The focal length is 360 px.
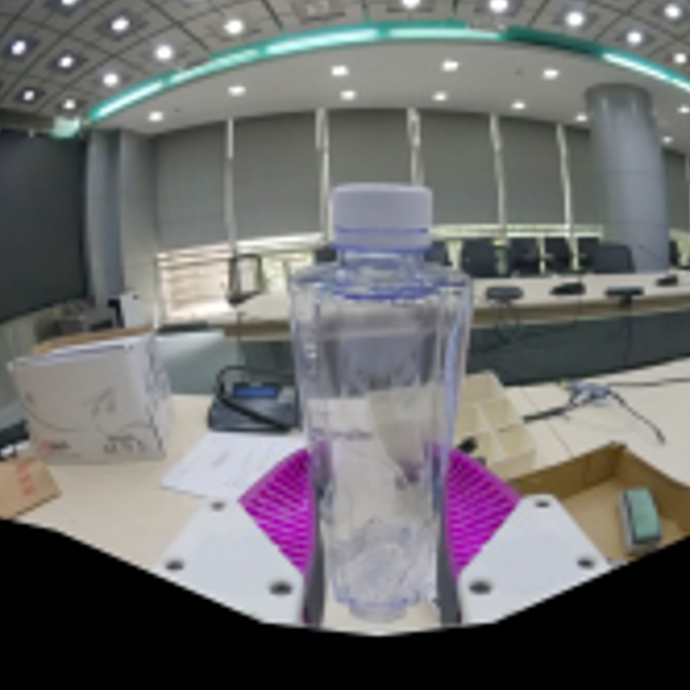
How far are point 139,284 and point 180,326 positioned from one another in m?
0.923

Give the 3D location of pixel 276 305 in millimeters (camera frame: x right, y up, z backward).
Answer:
(-430, 239, -2227)

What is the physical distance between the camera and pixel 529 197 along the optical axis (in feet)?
16.310

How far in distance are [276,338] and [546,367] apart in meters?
1.484

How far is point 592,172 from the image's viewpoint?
4802mm

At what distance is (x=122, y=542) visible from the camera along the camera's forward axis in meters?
0.382

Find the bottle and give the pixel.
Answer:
(380, 376)

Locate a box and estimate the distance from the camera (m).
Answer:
(93, 396), 0.536 m

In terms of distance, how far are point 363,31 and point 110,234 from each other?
390.9 cm

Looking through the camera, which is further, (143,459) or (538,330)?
(538,330)

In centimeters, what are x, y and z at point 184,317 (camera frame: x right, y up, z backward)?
(-248.0, 36.1, -521.9)

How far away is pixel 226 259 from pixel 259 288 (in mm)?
757

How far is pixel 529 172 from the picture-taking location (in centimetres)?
484.6

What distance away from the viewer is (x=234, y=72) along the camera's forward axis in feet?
9.313

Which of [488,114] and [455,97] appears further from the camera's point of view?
[488,114]

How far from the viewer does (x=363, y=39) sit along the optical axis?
250.3 centimetres

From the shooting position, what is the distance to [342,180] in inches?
190.67

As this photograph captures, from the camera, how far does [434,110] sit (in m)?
4.550

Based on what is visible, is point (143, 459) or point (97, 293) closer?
point (143, 459)
